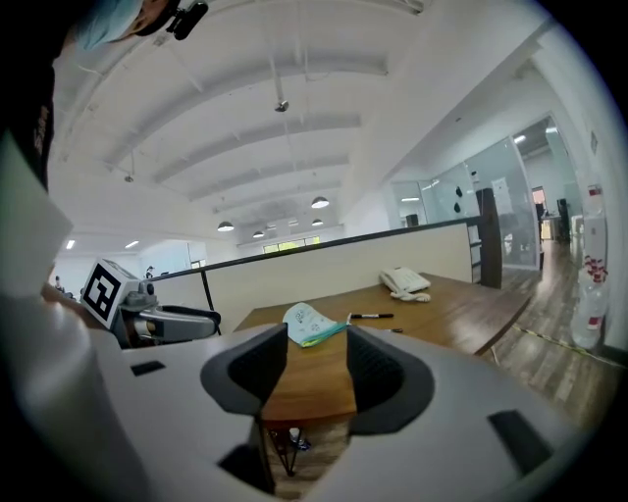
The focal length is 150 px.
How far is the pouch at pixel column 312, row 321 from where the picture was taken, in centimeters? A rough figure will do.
46 centimeters
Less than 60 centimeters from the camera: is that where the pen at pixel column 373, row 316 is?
yes
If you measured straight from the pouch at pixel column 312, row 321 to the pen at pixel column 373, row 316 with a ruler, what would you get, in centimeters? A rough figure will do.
20 centimeters
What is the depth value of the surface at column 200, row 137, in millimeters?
2276 millimeters
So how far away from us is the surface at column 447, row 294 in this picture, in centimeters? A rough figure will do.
44 centimeters
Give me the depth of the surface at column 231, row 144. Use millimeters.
2739 millimeters
